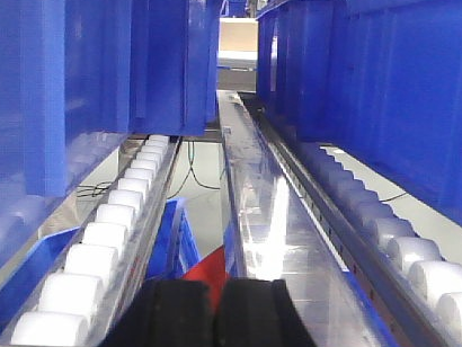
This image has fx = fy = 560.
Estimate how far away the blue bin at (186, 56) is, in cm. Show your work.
True span ≈ 8.0 cm
Opposite edges: (149, 53), (217, 59)
Apparent span = √((217 − 149)² + (59 − 53)²) = 68 px
Distance = focal length × true span / apparent span = 560 × 8.0 / 68 = 65.9 cm
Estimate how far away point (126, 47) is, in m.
0.48
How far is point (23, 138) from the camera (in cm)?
28.9
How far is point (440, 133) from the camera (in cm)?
34.9
